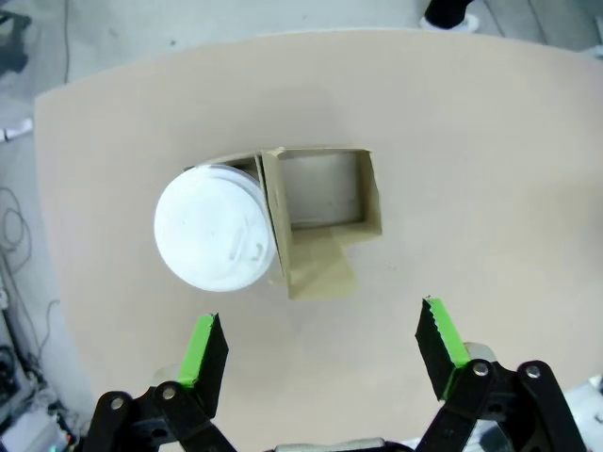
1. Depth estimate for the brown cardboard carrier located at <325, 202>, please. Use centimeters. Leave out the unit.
40.2
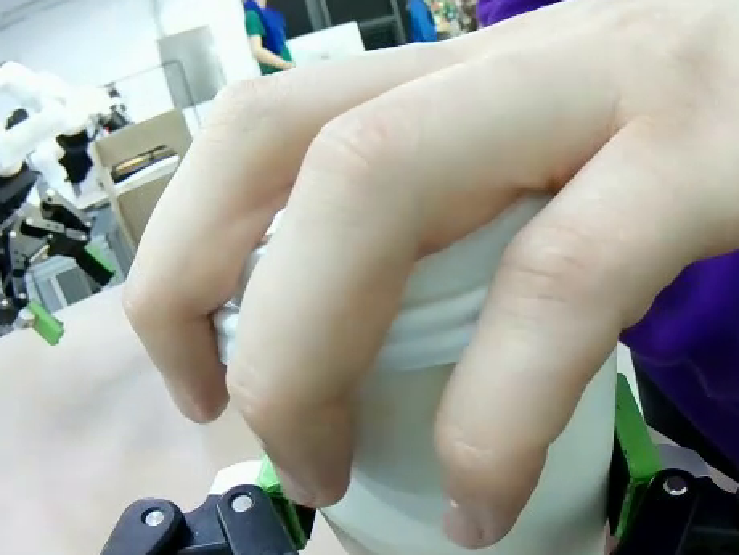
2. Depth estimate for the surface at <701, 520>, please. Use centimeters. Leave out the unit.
8.6
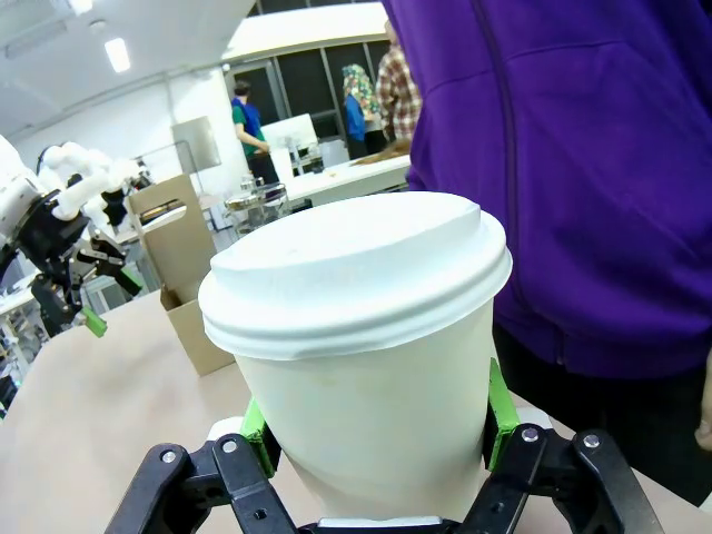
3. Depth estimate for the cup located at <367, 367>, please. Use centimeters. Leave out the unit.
7.9
